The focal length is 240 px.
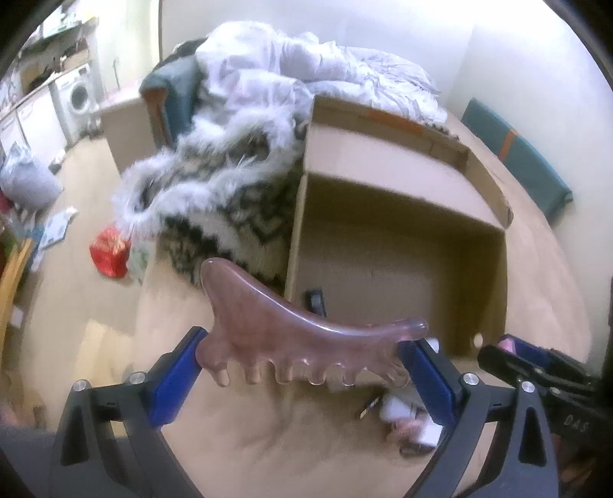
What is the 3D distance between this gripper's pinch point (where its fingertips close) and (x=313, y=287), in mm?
169

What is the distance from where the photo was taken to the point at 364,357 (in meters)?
0.09

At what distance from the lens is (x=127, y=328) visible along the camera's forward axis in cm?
63.8

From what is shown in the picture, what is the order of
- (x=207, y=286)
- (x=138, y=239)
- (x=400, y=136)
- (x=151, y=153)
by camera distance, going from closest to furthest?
(x=207, y=286)
(x=138, y=239)
(x=400, y=136)
(x=151, y=153)

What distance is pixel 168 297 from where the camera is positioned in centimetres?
28.4

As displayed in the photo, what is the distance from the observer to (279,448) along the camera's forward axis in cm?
20.2

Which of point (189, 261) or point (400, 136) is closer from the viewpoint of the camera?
point (189, 261)

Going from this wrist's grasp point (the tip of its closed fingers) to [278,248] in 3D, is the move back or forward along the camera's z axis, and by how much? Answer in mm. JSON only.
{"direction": "forward", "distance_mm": 146}

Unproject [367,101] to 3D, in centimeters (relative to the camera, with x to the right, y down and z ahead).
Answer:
(25.4, -64.2, 77.1)

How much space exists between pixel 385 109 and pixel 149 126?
2.960ft

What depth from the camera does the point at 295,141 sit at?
0.850 ft

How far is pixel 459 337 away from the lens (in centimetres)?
29.9

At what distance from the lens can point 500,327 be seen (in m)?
0.22

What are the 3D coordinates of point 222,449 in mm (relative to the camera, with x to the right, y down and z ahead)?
(-92, 213, 189)

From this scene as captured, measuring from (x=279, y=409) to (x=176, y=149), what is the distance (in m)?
0.40

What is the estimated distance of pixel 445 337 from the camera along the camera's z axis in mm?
302

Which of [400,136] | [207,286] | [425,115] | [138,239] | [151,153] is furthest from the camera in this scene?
[425,115]

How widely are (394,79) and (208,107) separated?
124.6 centimetres

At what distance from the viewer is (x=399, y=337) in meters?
0.09

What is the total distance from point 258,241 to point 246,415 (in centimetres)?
20.4

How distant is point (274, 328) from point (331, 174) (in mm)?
172

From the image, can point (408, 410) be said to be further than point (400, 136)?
No

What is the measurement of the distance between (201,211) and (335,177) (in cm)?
16.1

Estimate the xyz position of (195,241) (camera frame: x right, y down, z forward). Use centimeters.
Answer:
(-12.8, -2.2, 25.9)

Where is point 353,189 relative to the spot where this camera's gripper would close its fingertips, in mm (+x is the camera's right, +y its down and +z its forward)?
(49, -106, 97)

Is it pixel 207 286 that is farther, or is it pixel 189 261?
pixel 189 261

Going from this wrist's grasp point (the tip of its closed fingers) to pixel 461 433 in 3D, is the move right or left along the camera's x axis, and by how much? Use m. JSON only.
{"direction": "right", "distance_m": 0.044}
